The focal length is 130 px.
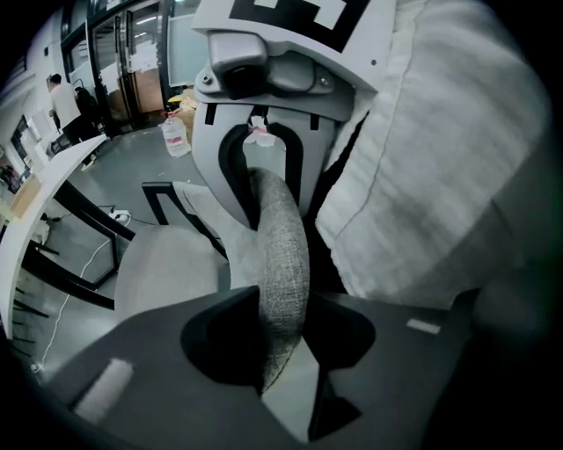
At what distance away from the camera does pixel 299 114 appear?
0.09 m

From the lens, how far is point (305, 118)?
0.09 meters

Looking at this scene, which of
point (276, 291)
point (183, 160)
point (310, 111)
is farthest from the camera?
point (183, 160)

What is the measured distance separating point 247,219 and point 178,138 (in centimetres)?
175.3

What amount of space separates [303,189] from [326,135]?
0.169ft

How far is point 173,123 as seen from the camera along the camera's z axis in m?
0.98

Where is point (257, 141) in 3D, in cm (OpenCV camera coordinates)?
(-31.0, -111.9, 168.2)

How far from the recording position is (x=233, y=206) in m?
0.12

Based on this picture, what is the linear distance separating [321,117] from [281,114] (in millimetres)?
33

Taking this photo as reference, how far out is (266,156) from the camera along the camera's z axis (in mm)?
1546

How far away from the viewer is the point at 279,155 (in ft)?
5.26

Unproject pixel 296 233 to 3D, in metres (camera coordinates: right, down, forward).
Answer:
(0.009, 0.007, 0.075)

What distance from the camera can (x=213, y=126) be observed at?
83 millimetres

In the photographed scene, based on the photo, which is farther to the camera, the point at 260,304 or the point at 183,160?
the point at 183,160

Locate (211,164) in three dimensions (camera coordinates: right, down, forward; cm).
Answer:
(-5.6, -4.7, 9.9)

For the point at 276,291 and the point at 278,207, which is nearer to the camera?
the point at 276,291

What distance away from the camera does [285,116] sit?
0.09 meters

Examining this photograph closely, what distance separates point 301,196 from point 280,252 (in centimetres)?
6.8

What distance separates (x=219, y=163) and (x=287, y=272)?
0.319 feet

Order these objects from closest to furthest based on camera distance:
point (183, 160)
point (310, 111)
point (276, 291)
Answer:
point (276, 291)
point (310, 111)
point (183, 160)

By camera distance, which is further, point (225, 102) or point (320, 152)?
point (320, 152)

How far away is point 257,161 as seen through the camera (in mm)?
1445
